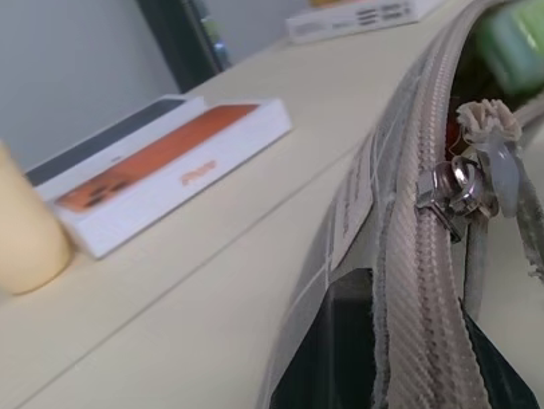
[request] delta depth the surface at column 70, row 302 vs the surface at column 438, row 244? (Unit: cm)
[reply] 23.8 cm.
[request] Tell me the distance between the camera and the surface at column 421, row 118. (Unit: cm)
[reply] 9.0 cm.
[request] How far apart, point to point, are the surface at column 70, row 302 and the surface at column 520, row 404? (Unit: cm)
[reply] 29.0 cm.
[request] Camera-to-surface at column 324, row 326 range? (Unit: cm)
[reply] 6.9 cm.
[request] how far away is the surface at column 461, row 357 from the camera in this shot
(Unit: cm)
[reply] 5.9 cm.
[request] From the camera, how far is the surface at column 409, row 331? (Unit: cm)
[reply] 6.2 cm.
